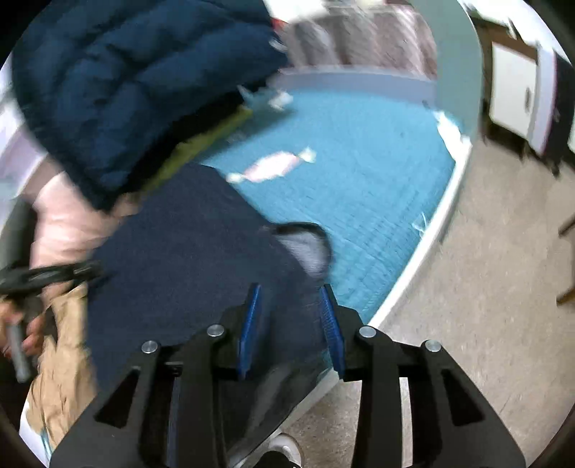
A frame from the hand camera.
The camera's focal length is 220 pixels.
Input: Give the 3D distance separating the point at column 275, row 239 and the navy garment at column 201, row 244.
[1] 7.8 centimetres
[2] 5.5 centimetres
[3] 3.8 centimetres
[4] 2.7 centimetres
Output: [1]
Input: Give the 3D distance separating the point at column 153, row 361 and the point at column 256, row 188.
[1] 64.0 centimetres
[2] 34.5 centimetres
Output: [2]
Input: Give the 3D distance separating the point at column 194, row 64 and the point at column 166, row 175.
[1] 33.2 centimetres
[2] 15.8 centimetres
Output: [1]
